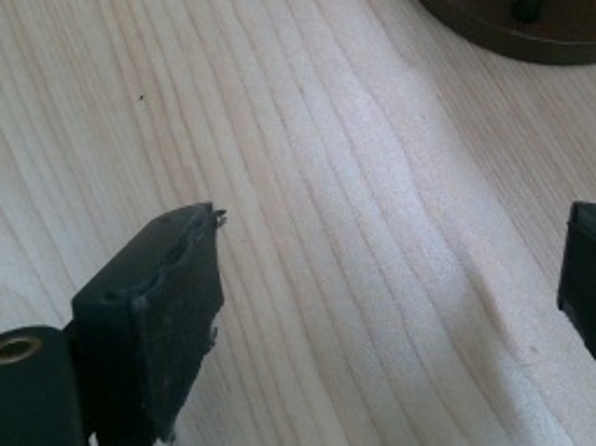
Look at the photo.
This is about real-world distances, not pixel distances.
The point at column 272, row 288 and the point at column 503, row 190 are 0.069 metres apart.
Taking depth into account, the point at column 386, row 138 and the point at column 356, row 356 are 0.061 metres apart.
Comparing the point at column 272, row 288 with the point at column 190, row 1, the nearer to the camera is the point at column 272, row 288.
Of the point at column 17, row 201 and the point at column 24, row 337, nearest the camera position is the point at column 24, row 337.
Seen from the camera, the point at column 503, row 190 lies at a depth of 0.136 metres.
